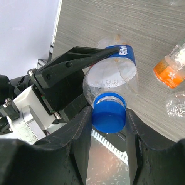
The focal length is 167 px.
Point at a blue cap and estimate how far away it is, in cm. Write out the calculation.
Position in the image: (109, 116)
Opposite edges: (109, 92), (109, 133)
Apparent size = 133 − 92 = 41 px
True size ≈ 3.7 cm
Depth = focal length × true size ÷ apparent size = 167 × 3.7 ÷ 41 = 15.1 cm
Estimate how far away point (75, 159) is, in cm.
8.4
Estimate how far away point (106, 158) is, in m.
0.558
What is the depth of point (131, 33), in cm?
44.1
